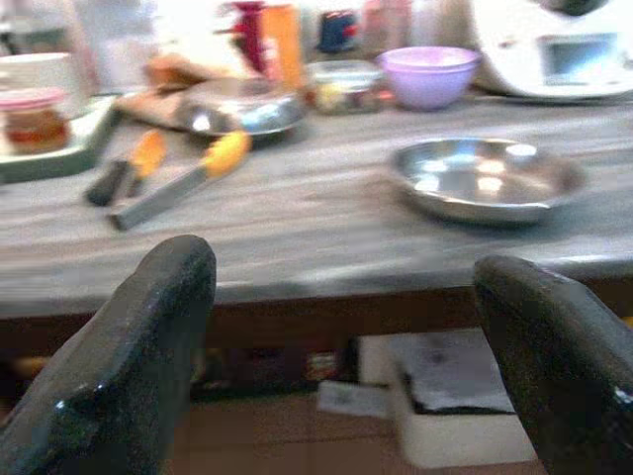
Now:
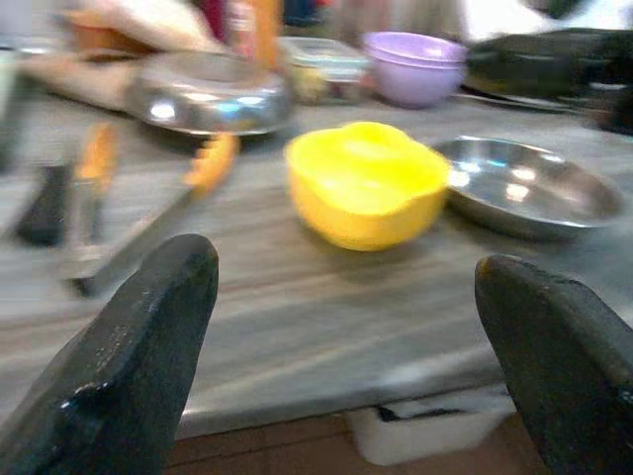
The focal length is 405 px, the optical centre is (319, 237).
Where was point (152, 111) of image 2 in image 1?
[193, 123]
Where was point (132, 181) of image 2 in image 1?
[171, 170]
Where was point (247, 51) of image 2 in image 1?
[273, 74]
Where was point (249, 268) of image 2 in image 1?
[233, 217]
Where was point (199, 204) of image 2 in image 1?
[216, 179]
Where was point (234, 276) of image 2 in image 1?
[221, 222]
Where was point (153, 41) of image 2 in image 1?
[202, 73]
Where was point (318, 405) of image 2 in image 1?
[250, 291]
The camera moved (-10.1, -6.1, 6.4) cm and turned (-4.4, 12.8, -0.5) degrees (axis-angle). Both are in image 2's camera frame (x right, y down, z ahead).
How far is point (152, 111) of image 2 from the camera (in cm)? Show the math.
In image 1: (193, 123)
Lens distortion: small
Corrected for the turn = (193, 123) rotated by (4.4, -12.8, 0.5) degrees = (80, 73)
Parallax in x = 80 - 152 = -72 px
Pixels from centre = 80 - 319 = -239 px
Depth = (focal length * move right - pixels from centre * move ahead) / parallax = (405 * (-10.1) - (-239) * 6.4) / (-72) = (-4090.5 - (-1529.6)) / (-72) = -2560.9 / (-72) = 35.6 cm
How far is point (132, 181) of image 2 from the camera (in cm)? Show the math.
In image 1: (171, 170)
Lens distortion: small
Corrected for the turn = (171, 170) rotated by (4.4, -12.8, 0.5) degrees = (54, 125)
Parallax in x = 54 - 132 = -78 px
Pixels from centre = 54 - 319 = -265 px
Depth = (focal length * move right - pixels from centre * move ahead) / parallax = (405 * (-10.1) - (-265) * 6.4) / (-78) = (-4090.5 - (-1696)) / (-78) = -2394.5 / (-78) = 30.7 cm
